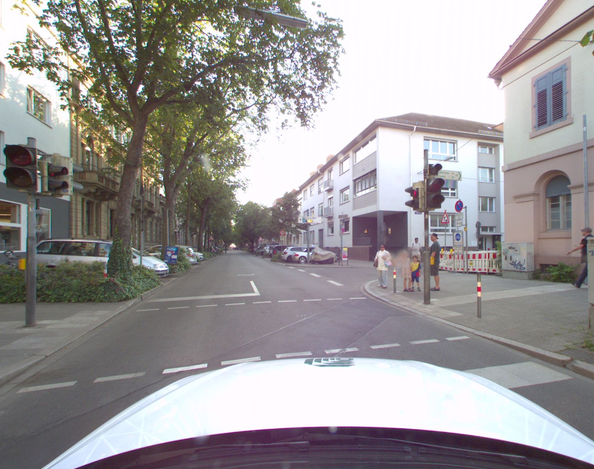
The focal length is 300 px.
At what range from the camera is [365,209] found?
2528cm

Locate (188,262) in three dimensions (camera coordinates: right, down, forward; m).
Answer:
(-6.27, 1.64, 18.51)

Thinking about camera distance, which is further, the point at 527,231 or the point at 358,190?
the point at 358,190

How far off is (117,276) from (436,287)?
9721 mm

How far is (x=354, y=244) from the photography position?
91.5ft

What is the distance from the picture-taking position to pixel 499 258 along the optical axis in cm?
1213

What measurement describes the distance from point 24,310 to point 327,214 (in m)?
30.5

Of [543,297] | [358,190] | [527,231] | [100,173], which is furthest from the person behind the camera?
[358,190]

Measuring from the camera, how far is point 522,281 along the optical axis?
1008cm

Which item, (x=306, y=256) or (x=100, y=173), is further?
(x=306, y=256)

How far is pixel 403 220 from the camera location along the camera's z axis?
23.7m

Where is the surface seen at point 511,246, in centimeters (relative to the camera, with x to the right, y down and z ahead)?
(851, 46, 1115)

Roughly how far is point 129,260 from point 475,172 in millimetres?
25934

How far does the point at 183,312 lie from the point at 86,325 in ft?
5.72

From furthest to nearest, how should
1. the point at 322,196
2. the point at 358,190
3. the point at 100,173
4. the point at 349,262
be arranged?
the point at 322,196 > the point at 358,190 > the point at 349,262 > the point at 100,173

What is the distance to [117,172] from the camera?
9620mm

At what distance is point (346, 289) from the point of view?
10108mm

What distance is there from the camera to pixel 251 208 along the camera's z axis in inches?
2521

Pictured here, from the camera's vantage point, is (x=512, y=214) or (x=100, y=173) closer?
(x=100, y=173)

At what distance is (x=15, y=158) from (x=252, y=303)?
5302mm

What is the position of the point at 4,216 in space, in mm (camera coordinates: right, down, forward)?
(-14221, -858, 16331)

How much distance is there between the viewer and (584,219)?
29.2 ft

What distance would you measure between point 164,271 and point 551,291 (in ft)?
45.0
